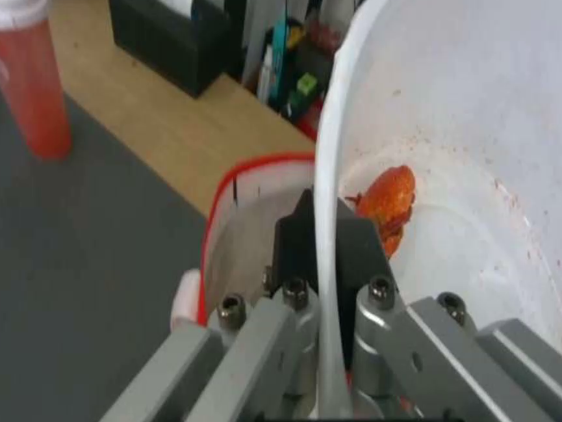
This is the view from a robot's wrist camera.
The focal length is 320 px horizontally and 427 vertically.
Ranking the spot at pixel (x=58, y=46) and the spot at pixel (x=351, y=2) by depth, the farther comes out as the spot at pixel (x=351, y=2).
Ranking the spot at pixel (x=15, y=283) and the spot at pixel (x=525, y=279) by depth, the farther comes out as the spot at pixel (x=15, y=283).
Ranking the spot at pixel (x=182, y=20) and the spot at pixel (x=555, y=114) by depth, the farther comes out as the spot at pixel (x=182, y=20).
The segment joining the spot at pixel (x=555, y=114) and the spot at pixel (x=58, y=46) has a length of 765 mm.
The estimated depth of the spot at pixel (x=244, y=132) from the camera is 634 mm.
